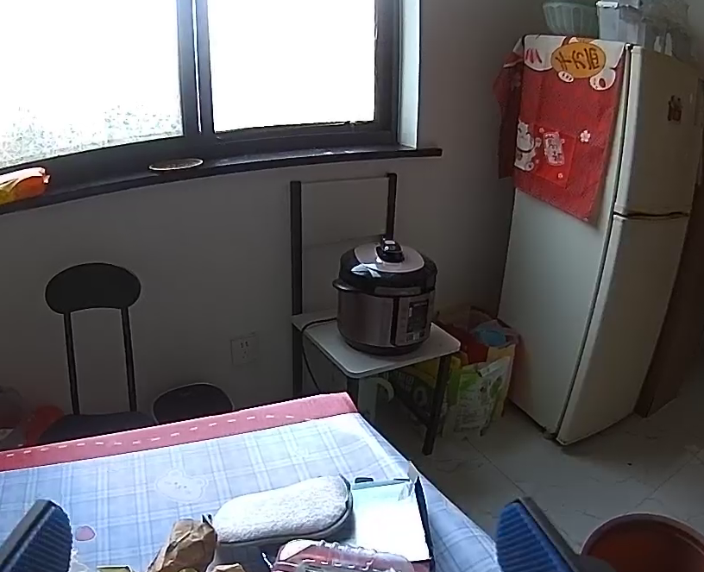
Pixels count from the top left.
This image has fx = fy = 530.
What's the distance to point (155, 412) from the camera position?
roughly 1.44 m
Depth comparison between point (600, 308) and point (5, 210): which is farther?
point (600, 308)
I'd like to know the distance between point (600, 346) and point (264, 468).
roughly 1.34 m
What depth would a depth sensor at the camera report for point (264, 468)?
roughly 0.65 m
